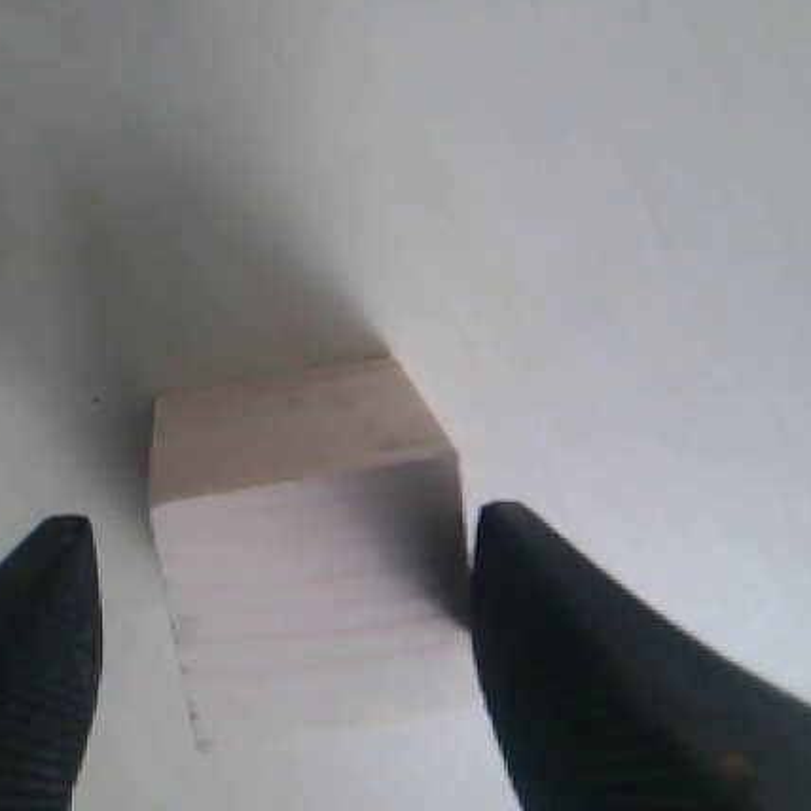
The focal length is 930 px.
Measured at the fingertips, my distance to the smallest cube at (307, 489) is 0.013 meters.
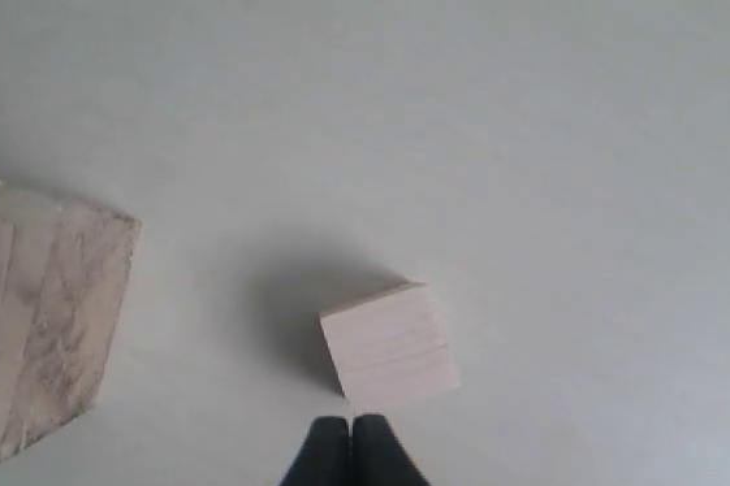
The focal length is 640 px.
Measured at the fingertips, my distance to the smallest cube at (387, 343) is 0.104 meters.
